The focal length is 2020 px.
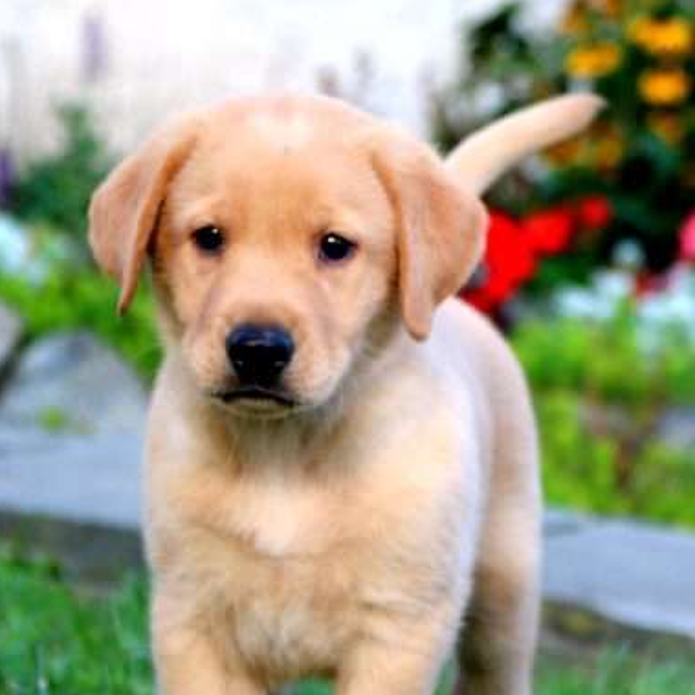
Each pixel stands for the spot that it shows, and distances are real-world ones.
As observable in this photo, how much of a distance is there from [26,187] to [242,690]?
5941mm

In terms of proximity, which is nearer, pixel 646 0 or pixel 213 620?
pixel 213 620

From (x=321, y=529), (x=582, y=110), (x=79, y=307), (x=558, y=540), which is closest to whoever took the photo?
(x=321, y=529)

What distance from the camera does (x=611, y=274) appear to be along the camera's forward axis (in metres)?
7.26

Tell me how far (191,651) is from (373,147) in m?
0.67

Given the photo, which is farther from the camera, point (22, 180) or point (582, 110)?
point (22, 180)

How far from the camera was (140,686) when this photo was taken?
3.18m

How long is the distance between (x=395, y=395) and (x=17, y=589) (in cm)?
178

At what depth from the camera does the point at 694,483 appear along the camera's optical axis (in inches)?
230

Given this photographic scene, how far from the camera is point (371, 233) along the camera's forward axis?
2429 millimetres

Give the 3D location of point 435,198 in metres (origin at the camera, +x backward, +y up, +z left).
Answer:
(-2.50, 0.18, -0.11)

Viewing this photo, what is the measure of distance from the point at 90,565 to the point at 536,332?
7.57 feet

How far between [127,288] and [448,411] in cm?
43

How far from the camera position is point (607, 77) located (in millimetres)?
7568

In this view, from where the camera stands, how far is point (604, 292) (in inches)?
268

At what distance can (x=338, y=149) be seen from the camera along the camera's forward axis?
2.46 meters

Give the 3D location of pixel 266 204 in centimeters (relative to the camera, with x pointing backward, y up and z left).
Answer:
(-237, 17, 9)

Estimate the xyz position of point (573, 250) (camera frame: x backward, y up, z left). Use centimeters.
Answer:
(-747, 36, -83)

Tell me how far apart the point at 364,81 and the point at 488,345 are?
4957 mm

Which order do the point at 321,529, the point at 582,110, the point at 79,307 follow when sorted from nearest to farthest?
the point at 321,529 → the point at 582,110 → the point at 79,307

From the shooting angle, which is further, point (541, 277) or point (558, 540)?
point (541, 277)

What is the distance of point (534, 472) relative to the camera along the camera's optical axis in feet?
9.78

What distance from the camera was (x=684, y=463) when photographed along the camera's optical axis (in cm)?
581
